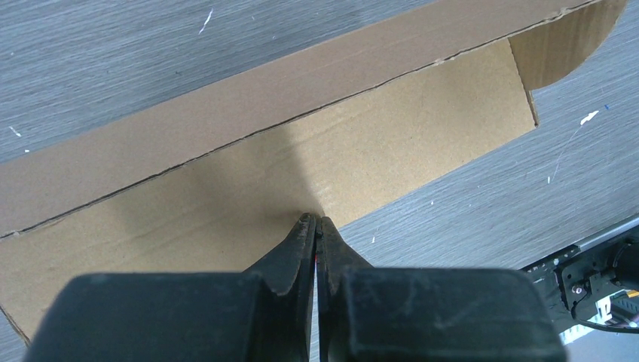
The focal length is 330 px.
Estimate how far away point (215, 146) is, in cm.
8.8
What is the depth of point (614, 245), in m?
0.42
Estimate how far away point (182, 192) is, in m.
0.14
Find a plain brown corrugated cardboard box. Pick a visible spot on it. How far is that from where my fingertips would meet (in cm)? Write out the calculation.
Where the fingertips would meet: pixel (314, 222), depth ≈ 14.9 cm
Plain brown corrugated cardboard box: pixel (174, 192), depth ≈ 13.6 cm
Forward = object depth − fingertip depth = 13.6 − 14.9 = -1.3 cm
Right of the fingertips ≈ -5.8 cm
Down from the fingertips ≈ -1.4 cm
Straight-line distance = √(forward² + right² + down²) = √((-1.3)² + (-5.8)² + (-1.4)²) = 6.1 cm
